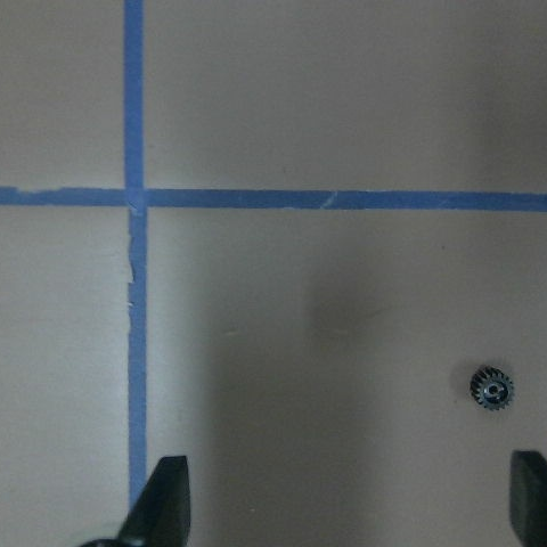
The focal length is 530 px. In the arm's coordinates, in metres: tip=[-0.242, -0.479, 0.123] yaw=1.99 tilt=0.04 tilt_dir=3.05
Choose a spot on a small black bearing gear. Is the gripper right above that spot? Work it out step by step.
Small black bearing gear: pixel (492, 388)
Going straight down, the gripper lands at: (324, 359)
Offset right in the image ≈ 0.094 m
Offset up in the image ≈ -0.018 m
Image right, in the arm's axes = (cos(yaw), sin(yaw)) = (cos(1.99), sin(1.99)) = (-0.407, 0.913)
Image up, in the arm's axes = (-sin(yaw), cos(yaw)) = (-0.913, -0.407)
Move = offset right × image right + offset up × image up = 0.094 × (-0.407, 0.913) + (-0.018) × (-0.913, -0.407) = (-0.022, 0.093) m
New position = tip + move = (-0.242, -0.479) + (-0.022, 0.093) = (-0.264, -0.386) m
Distance to move = √((-0.022)² + 0.093²) = 0.096 m
Lined up (within 0.02 m)? 0.096 ≥ 0.02, so no
